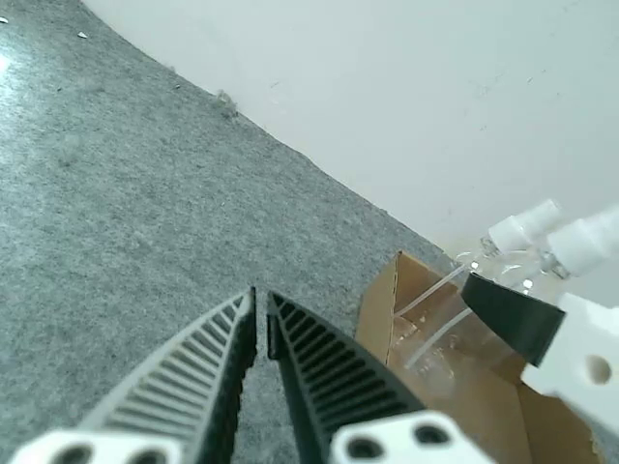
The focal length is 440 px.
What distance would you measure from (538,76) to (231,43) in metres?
0.303

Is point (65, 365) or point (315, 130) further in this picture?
point (315, 130)

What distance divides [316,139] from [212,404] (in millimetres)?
425

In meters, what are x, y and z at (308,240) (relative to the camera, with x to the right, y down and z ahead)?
(0.000, 0.003, 0.306)

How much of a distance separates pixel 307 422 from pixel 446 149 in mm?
405

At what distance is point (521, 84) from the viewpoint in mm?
393

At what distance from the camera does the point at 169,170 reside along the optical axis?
0.295 meters

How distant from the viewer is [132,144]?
29.7cm

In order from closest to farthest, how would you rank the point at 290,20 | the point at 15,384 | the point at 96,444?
the point at 96,444 < the point at 15,384 < the point at 290,20

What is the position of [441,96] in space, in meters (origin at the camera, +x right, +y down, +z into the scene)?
(0.128, -0.134, 0.423)

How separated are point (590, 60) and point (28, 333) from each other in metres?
0.440

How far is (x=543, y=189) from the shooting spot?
0.432 meters

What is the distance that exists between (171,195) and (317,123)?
0.240m

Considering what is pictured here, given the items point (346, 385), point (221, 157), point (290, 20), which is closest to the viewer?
point (346, 385)

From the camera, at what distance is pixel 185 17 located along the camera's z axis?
462 millimetres

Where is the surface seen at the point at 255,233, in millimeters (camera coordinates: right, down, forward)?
(-35, -1, 289)

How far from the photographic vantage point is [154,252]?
0.243 metres

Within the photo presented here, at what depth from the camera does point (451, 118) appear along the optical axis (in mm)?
429

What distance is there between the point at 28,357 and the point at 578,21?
0.439m

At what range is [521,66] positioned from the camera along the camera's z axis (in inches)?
15.19

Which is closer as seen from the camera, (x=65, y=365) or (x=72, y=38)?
(x=65, y=365)

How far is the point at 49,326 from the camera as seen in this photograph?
19.4 centimetres

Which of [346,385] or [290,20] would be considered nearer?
[346,385]
